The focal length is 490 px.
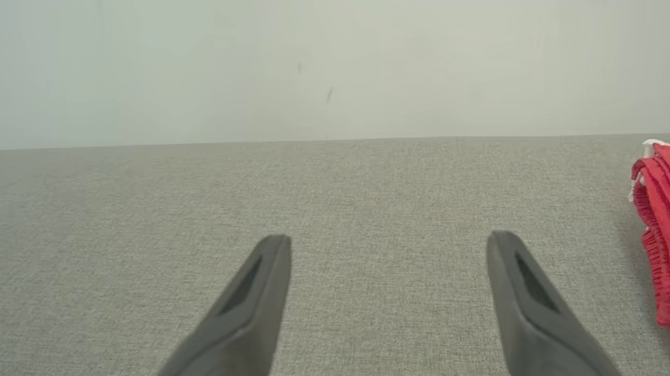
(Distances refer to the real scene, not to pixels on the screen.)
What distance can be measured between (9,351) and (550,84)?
1.888ft

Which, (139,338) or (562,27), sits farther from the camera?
(562,27)

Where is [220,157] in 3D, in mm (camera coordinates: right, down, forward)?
(-102, -27, 475)

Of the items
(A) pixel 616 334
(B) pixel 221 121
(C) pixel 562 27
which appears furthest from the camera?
(B) pixel 221 121

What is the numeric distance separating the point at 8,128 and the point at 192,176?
0.483 metres

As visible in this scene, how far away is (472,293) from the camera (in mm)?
255

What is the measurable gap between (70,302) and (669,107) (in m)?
0.645

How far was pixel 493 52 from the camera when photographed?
23.11 inches

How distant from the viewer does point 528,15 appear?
56.2cm

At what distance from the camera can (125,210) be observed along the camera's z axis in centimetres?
38.2

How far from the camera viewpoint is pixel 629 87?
56.9 cm

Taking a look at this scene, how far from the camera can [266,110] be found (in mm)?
679

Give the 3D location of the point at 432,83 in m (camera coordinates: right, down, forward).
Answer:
(0.122, -0.130, 0.618)

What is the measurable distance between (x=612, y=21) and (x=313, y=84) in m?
0.364

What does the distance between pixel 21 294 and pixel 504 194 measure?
31.0 centimetres

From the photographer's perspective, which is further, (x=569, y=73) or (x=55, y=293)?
(x=569, y=73)

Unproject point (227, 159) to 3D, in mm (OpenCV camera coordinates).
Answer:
(-95, -25, 467)

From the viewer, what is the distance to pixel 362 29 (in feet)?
1.999

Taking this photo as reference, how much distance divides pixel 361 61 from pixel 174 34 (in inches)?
9.13

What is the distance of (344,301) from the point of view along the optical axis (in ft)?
0.862

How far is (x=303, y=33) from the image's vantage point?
2.054ft

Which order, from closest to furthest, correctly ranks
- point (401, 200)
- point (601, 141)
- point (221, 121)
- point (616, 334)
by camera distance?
1. point (616, 334)
2. point (401, 200)
3. point (601, 141)
4. point (221, 121)

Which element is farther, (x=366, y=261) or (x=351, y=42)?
(x=351, y=42)
